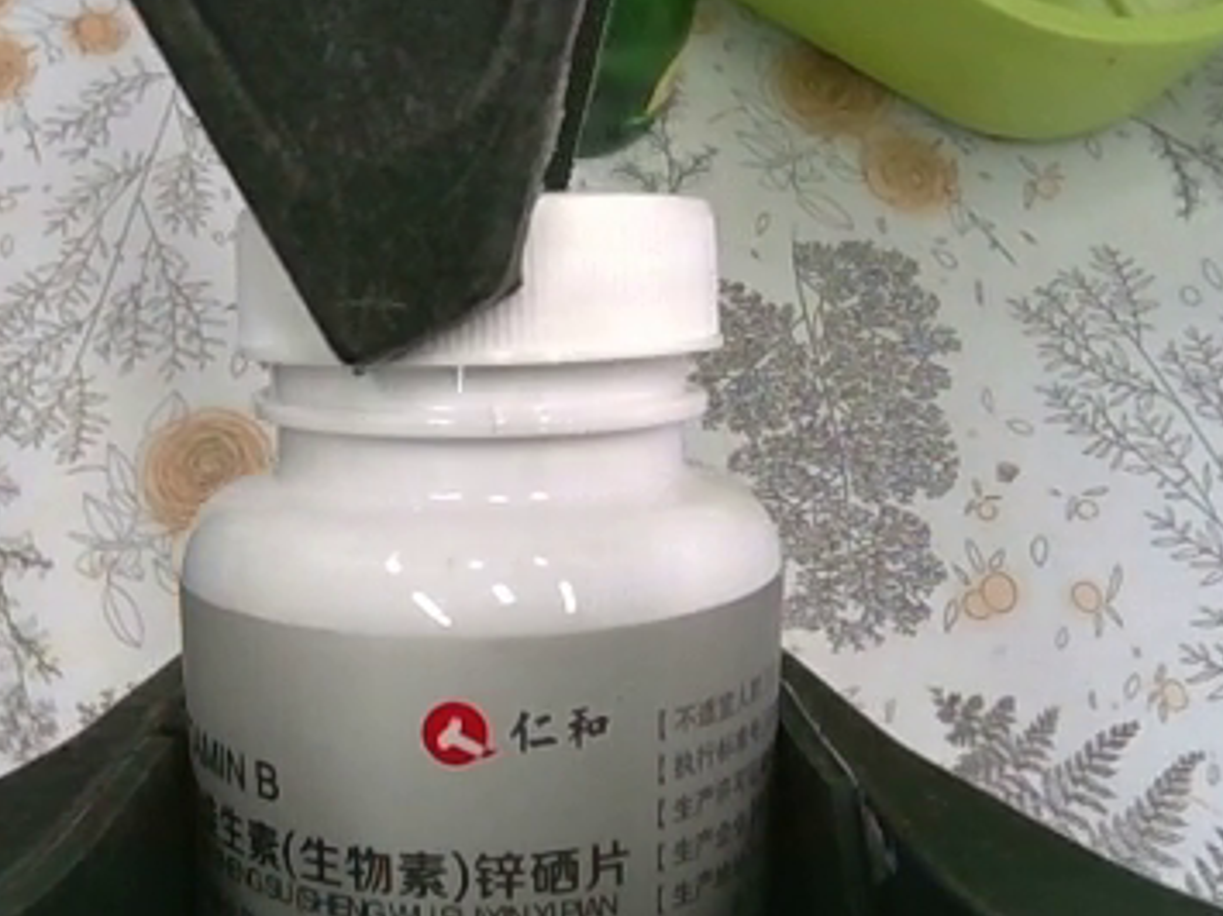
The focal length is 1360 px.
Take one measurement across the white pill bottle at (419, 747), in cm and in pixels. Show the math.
Physical size ≈ 4.5 cm
Edges: (194, 747), (769, 747)
Size in the image = 769 - 194 = 575 px
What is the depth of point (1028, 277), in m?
0.414
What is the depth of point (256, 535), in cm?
10.2
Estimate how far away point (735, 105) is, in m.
0.443
